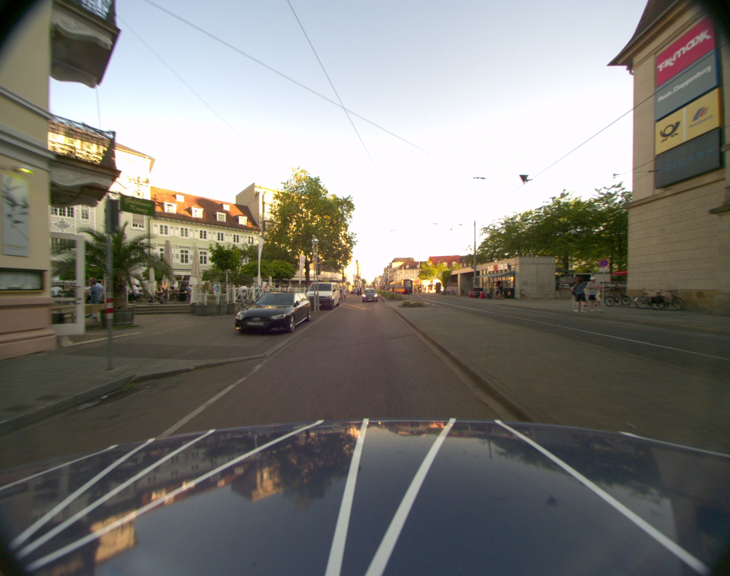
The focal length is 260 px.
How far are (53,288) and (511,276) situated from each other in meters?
34.3

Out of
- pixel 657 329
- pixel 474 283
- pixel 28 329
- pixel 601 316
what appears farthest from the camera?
pixel 474 283

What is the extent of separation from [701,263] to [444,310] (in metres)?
13.4

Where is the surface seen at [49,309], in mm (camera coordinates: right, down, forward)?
(-7243, 430, 5856)

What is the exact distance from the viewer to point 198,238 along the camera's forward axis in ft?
127

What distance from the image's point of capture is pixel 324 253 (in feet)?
107

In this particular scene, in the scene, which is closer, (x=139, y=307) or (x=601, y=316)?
(x=601, y=316)

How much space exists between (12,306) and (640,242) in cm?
2766

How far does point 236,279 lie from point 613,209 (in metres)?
44.9

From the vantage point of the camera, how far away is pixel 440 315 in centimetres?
1288

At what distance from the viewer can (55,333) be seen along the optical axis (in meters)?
6.50

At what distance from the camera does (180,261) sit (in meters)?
37.1

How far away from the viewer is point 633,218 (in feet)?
55.8

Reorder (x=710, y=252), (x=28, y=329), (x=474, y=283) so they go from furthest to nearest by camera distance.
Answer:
(x=474, y=283), (x=710, y=252), (x=28, y=329)

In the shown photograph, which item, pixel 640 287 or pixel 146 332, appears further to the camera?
pixel 640 287

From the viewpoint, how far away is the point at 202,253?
3924 centimetres

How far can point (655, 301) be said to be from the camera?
14.0 m

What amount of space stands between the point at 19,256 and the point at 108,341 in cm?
307

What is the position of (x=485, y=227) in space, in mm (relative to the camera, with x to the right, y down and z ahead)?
(20098, -10644, 43425)

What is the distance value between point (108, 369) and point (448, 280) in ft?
178

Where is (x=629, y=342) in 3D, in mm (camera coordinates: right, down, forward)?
(7122, 1391, 6939)

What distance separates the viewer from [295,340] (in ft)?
27.2

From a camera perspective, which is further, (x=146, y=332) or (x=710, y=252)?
(x=710, y=252)
